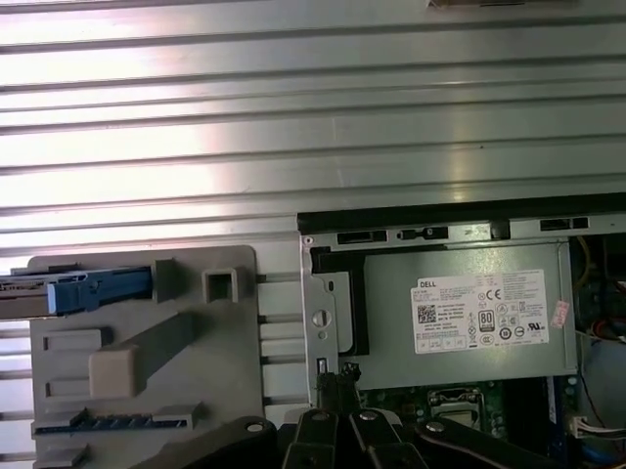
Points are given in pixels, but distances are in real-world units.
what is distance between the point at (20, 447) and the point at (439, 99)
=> 53.0 centimetres
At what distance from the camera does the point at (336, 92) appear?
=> 37.7 centimetres
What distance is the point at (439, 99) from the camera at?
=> 37.8 centimetres
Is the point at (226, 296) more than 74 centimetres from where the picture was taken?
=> no
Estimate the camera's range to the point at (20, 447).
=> 37.0 centimetres
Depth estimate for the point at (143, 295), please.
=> 32.6 centimetres
